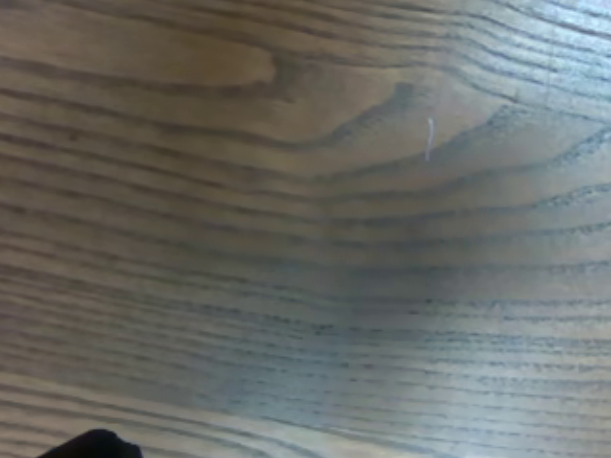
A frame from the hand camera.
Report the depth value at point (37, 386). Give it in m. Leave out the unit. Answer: 0.229
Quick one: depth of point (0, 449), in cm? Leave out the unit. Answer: 24.0
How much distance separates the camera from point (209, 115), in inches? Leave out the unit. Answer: 7.5
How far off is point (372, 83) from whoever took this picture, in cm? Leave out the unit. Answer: 17.9
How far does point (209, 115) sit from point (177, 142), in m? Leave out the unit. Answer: 0.013
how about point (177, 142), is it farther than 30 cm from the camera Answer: no
